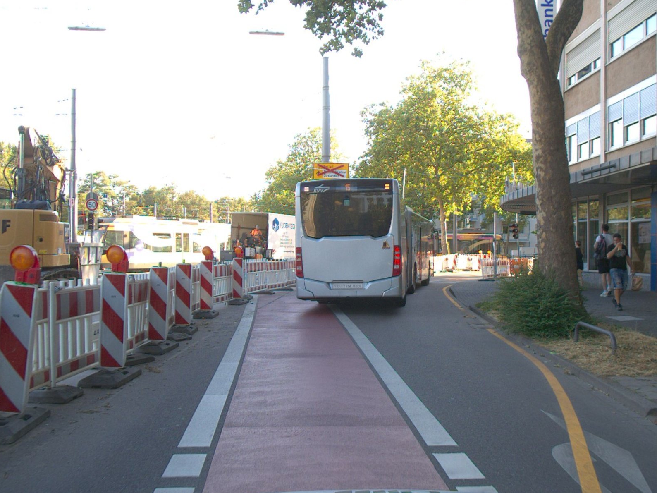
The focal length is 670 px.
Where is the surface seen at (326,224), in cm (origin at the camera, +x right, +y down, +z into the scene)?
(-6, -48, 1510)

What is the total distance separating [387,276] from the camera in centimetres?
1495

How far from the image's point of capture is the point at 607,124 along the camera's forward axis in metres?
22.1

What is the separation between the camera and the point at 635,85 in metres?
20.2

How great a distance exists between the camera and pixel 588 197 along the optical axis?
22910 millimetres

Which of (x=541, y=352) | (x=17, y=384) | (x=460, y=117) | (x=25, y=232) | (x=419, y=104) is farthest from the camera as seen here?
(x=460, y=117)

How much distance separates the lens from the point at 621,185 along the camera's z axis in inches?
778

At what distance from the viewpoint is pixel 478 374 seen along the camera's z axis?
8.21 meters

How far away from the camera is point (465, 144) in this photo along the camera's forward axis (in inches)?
1801

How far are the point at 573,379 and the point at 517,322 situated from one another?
3.45m

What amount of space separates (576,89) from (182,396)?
72.3 ft

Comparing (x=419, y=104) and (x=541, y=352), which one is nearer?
(x=541, y=352)

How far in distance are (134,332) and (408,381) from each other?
3.33m

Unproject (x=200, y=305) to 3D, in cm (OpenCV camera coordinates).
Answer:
(-277, 122, 1452)

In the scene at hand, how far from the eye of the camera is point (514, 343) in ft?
35.9

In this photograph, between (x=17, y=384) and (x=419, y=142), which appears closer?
(x=17, y=384)

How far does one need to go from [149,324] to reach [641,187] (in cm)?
1619

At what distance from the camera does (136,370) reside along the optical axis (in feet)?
25.9

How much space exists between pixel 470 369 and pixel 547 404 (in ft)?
6.37

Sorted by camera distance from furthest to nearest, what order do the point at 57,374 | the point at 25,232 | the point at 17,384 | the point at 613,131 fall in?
1. the point at 613,131
2. the point at 25,232
3. the point at 57,374
4. the point at 17,384

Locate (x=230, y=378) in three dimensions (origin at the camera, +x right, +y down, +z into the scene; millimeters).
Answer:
(-1146, 1478, 7916)

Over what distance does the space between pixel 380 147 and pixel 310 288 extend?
31.5 metres

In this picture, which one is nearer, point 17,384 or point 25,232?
point 17,384
